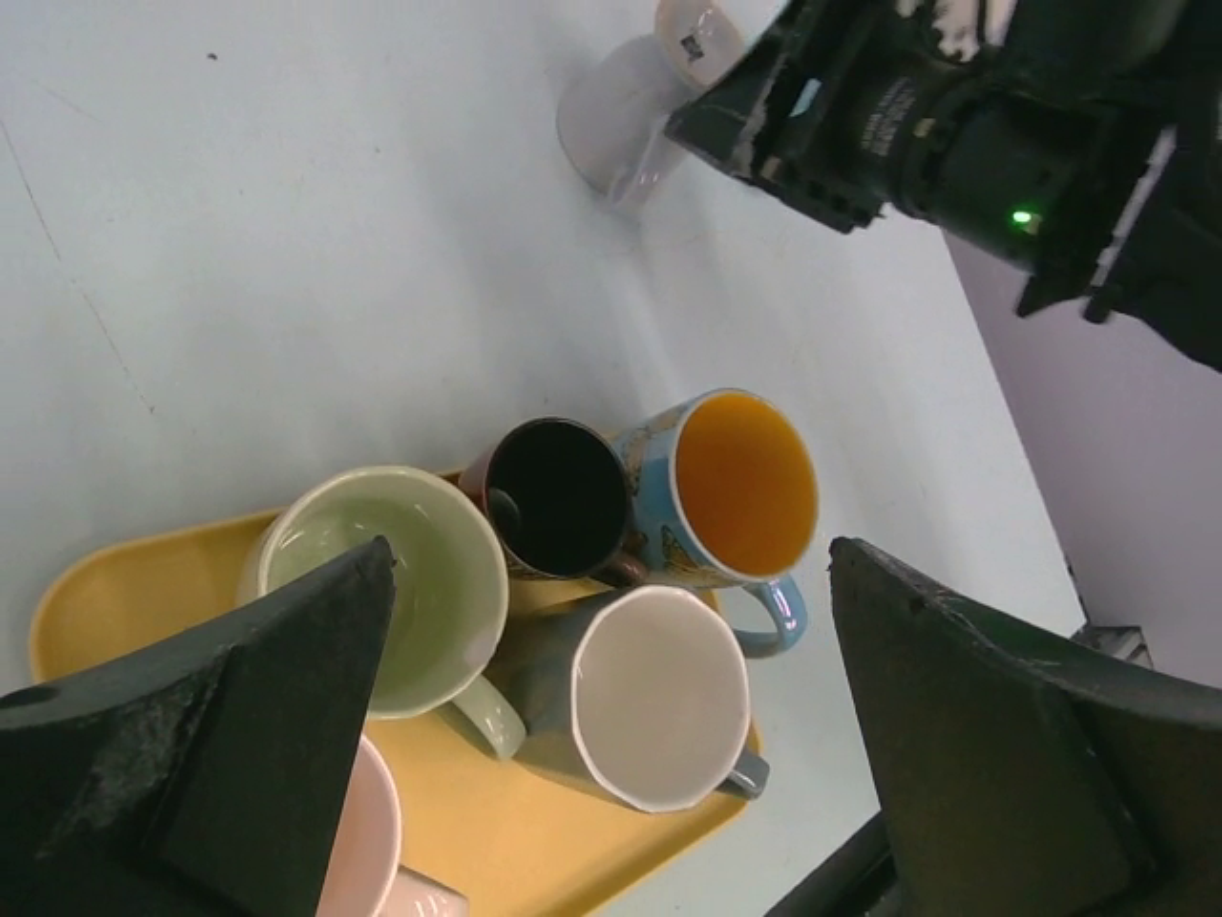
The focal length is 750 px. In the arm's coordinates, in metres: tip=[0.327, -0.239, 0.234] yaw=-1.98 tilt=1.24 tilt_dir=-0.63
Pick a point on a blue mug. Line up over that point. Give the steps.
Blue mug: at (718, 467)
Spot straight below the gripper: (347, 630)
Error right in the picture ≈ 0.152 m
Error up in the picture ≈ 0.079 m
Picture right, in the arm's axes = (cos(yaw), sin(yaw)) = (cos(-1.98), sin(-1.98)) = (-0.398, -0.917)
Picture up, in the arm's axes = (-sin(yaw), cos(yaw)) = (0.917, -0.398)
Move = error right · picture right + error up · picture up = 0.152 · (-0.398, -0.917) + 0.079 · (0.917, -0.398) = (0.012, -0.171) m
Target = tip + move = (0.327, -0.239) + (0.012, -0.171) = (0.339, -0.410) m
Distance to move = √(0.012² + (-0.171)²) = 0.171 m
Lined up before the move (within 0.02 m)? 0.171 ≥ 0.02, so no
